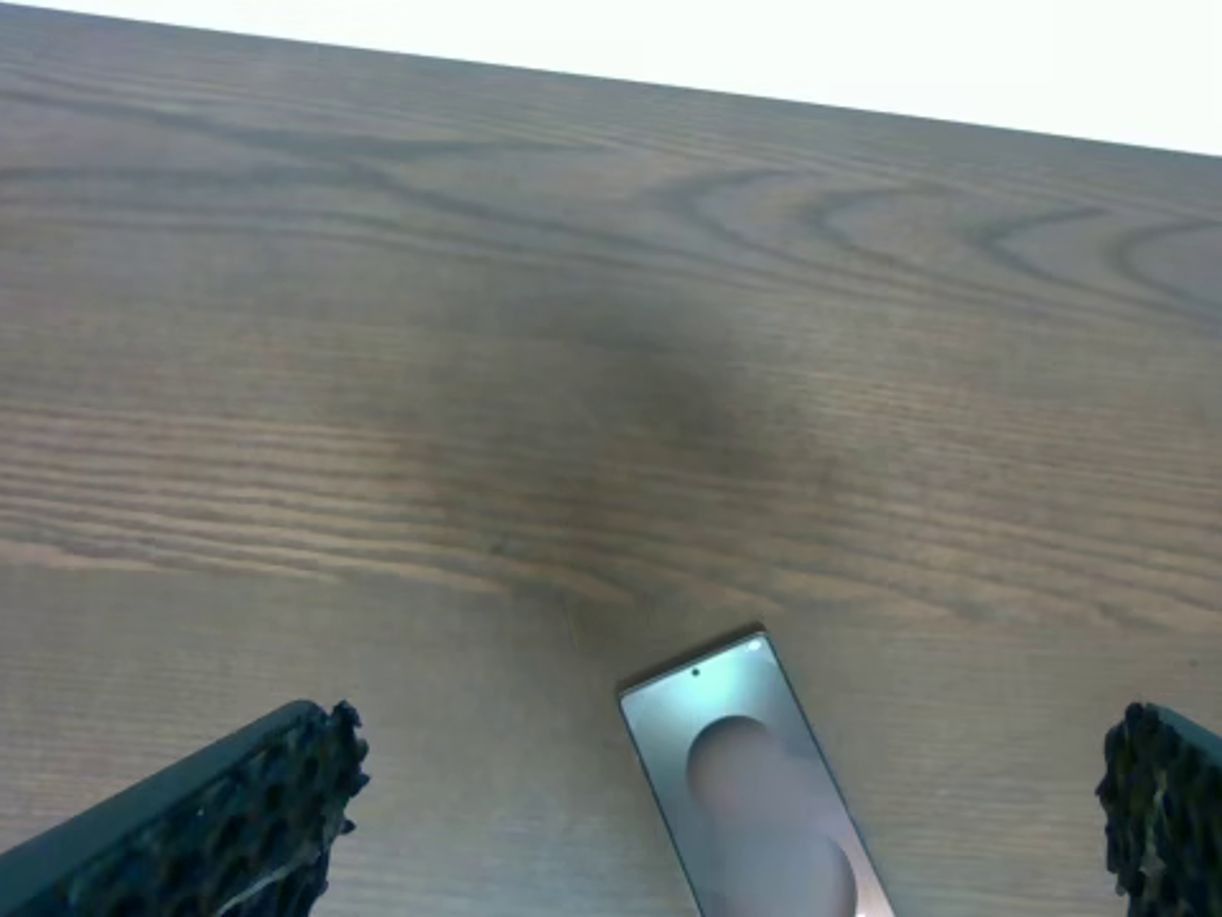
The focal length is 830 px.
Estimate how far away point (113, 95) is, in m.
0.493
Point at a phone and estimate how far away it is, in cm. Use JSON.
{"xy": [752, 803], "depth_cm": 36.1}
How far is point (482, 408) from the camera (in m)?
0.436
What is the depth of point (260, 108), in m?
0.503
